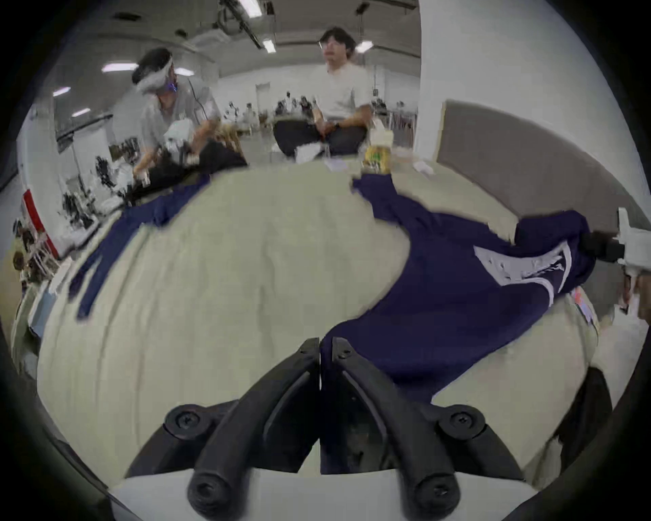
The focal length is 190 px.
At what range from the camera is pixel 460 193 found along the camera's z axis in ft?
1.928

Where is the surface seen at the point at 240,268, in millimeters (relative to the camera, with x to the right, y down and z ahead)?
(-155, 13, 328)

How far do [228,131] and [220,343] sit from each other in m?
1.269

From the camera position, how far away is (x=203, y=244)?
382 mm

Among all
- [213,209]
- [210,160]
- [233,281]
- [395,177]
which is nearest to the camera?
[233,281]

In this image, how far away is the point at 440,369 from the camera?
0.161 meters

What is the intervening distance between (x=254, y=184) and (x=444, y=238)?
61.5 cm

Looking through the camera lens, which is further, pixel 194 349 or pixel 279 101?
pixel 279 101

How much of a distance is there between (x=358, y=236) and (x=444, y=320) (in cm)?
23.7

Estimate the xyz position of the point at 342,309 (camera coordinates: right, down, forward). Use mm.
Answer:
(24, 70, 269)

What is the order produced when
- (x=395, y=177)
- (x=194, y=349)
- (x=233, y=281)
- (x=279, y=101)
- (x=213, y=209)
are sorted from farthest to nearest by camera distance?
(x=279, y=101), (x=395, y=177), (x=213, y=209), (x=233, y=281), (x=194, y=349)

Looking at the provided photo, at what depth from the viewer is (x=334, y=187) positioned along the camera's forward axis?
57.4cm

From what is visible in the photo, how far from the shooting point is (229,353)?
0.715 feet

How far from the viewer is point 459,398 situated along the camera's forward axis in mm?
164

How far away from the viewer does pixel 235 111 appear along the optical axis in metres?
5.741

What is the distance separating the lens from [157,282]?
0.301 metres

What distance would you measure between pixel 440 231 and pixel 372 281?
0.219 metres

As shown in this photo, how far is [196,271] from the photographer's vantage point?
1.056 feet

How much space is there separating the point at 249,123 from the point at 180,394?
867.5cm

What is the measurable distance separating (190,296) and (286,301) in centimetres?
17.8

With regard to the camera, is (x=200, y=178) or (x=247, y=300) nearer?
(x=247, y=300)

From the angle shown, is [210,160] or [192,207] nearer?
[192,207]

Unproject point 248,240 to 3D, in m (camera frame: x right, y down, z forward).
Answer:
(-0.163, -0.044, 0.385)
